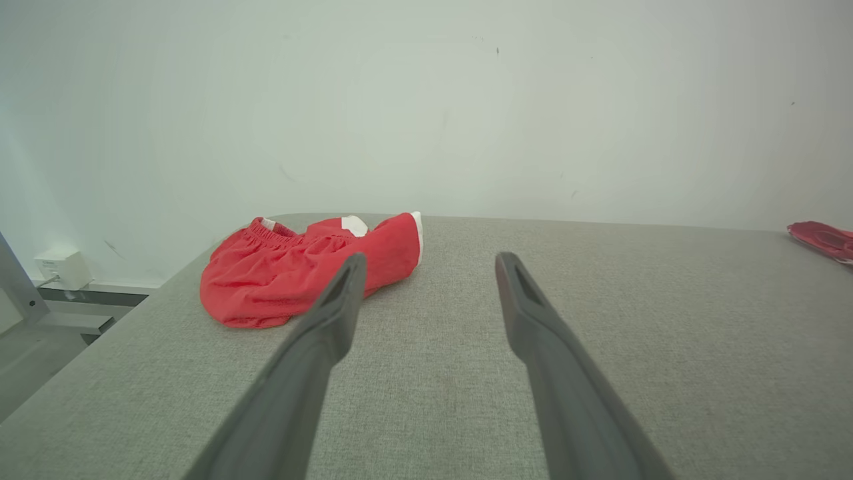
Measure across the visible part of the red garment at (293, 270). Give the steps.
Actual size ≈ 21.6 cm
Endpoints: (202, 274), (413, 267)
Apparent size = √((413 − 202)² + (274 − 267)²) = 211 px
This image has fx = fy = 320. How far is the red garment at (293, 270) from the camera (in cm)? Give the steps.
Depth = focal length × actual size ÷ apparent size = 320 × 21.6 ÷ 211 = 32.8 cm
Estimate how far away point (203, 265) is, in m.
0.392
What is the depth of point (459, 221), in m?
0.470
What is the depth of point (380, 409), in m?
0.218
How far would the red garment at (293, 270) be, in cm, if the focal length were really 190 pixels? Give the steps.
Depth = focal length × actual size ÷ apparent size = 190 × 21.6 ÷ 211 = 19.5 cm
